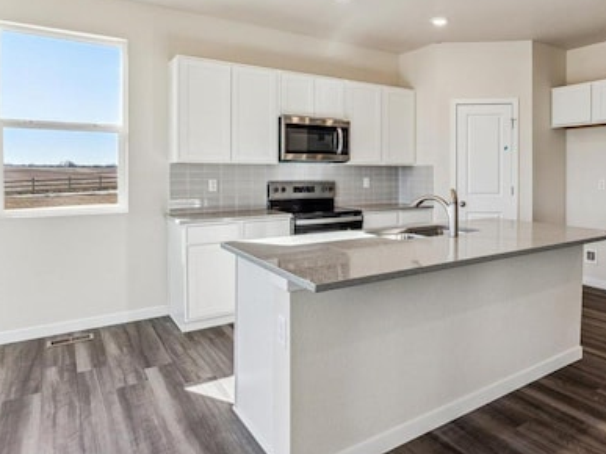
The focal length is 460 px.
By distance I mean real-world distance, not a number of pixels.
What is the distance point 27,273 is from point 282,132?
2272mm

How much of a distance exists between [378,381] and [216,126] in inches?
109

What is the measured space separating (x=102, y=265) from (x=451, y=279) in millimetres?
3017

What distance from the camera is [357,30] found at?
14.9ft

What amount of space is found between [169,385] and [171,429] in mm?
528

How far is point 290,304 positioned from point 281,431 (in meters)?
0.55

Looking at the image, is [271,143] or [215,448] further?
[271,143]

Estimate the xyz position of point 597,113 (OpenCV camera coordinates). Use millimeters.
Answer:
(2965, -1141, 4195)

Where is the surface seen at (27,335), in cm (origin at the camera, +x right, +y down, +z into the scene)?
(-203, 80, 397)

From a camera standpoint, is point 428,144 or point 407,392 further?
point 428,144

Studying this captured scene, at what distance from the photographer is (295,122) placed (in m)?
4.37

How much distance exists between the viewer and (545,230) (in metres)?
2.73

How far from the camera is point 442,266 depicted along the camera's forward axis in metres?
1.91

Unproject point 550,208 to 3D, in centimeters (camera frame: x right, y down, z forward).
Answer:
(274, -20, 477)

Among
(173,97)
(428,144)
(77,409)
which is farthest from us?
(428,144)

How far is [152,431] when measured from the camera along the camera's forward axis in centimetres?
250

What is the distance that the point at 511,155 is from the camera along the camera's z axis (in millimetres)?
4634

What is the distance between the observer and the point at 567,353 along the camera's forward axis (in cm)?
288

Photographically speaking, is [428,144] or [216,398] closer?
[216,398]

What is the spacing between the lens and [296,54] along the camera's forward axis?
4.79m

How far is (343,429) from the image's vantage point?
2.06 metres

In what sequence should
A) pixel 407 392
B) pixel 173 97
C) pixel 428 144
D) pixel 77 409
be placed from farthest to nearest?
pixel 428 144 → pixel 173 97 → pixel 77 409 → pixel 407 392

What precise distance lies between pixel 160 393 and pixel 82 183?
79.7 inches
